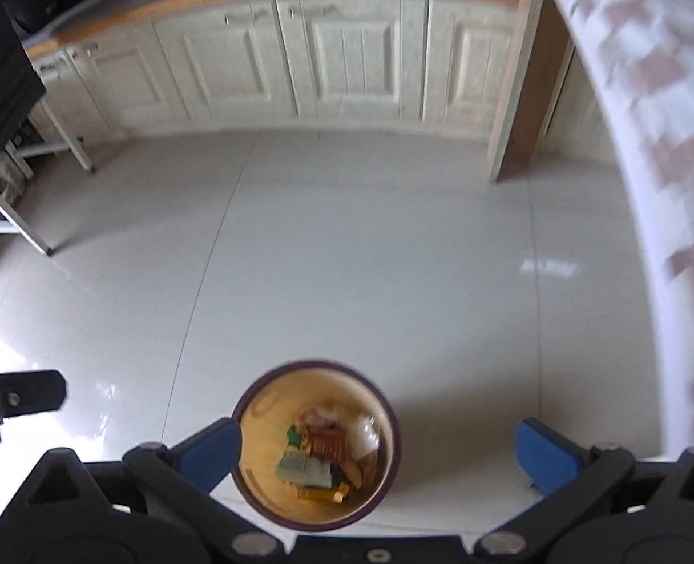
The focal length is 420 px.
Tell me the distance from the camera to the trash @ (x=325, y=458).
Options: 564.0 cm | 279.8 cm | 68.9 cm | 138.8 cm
68.9 cm
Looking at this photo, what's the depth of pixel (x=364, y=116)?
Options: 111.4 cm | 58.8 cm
111.4 cm
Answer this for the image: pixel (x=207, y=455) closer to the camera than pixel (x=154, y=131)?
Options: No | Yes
Yes
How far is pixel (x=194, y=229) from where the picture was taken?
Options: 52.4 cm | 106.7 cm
106.7 cm
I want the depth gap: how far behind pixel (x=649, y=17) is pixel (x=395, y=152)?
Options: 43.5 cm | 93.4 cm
93.4 cm
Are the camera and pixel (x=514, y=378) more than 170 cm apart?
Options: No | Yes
No
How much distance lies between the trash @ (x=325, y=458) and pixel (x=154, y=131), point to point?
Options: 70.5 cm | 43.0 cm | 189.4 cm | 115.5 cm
115.5 cm
